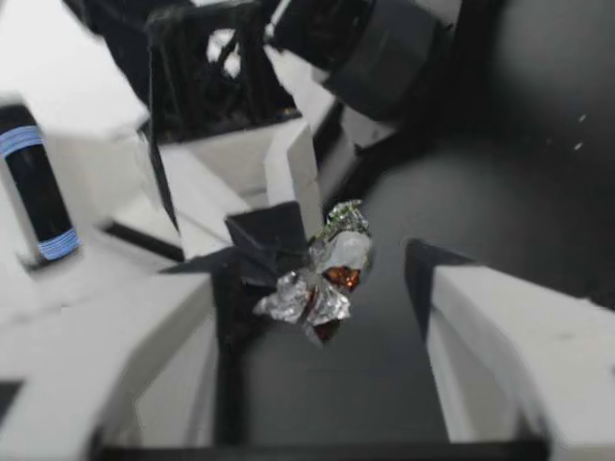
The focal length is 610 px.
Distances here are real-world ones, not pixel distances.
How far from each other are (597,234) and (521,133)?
126 mm

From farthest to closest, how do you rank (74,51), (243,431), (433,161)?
(74,51) > (243,431) > (433,161)

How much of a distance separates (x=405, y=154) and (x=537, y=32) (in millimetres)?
172

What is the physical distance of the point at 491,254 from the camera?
1.434ft

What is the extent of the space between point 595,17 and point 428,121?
0.19 metres

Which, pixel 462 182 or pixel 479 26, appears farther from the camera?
pixel 479 26

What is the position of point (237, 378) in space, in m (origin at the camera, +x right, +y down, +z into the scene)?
(-0.109, 0.187, 0.754)

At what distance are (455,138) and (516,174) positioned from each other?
10.4 cm

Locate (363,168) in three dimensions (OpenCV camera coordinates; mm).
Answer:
(40, -63, 662)

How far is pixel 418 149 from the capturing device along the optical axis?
591 millimetres

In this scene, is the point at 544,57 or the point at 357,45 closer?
the point at 544,57

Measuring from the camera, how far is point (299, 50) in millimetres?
597

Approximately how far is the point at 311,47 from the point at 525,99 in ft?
0.72

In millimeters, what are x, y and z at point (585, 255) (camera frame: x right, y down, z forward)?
(153, 17, 362)

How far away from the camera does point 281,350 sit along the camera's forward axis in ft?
2.23

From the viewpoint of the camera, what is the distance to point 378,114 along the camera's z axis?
2.058 ft

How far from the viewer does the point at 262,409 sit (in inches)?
25.87

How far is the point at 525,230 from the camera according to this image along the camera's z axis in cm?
41.6

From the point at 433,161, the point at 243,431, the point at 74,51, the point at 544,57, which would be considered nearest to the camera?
the point at 544,57

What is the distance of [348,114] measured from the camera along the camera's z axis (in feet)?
2.32

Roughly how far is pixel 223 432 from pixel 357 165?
351mm

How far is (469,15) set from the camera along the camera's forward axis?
0.58m
